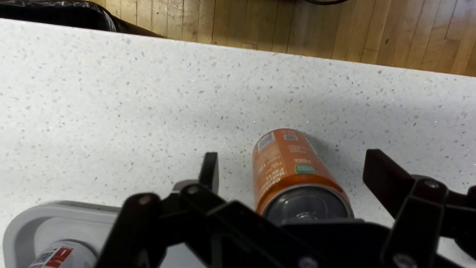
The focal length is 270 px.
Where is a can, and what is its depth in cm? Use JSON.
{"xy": [299, 194], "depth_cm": 14.9}
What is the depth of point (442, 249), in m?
0.277
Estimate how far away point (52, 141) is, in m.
0.251
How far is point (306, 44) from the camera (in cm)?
105.8
